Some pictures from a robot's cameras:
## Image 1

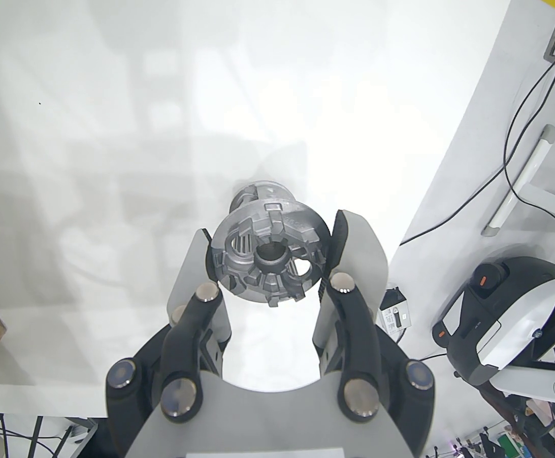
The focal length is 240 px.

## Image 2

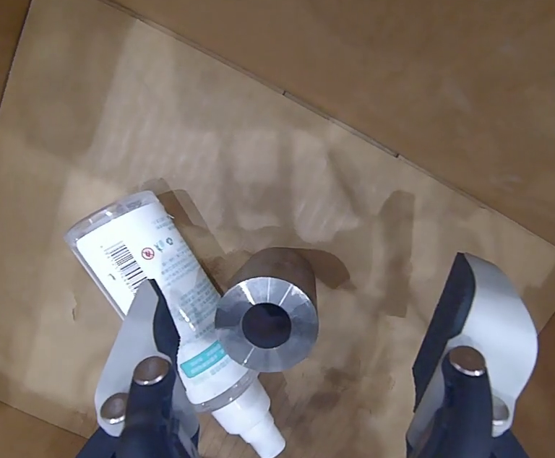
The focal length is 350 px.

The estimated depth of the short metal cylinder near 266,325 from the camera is 0.132 m.
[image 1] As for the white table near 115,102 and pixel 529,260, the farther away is pixel 529,260.
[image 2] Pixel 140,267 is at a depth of 0.143 m.
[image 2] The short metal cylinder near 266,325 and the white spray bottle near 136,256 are 0.057 m apart.
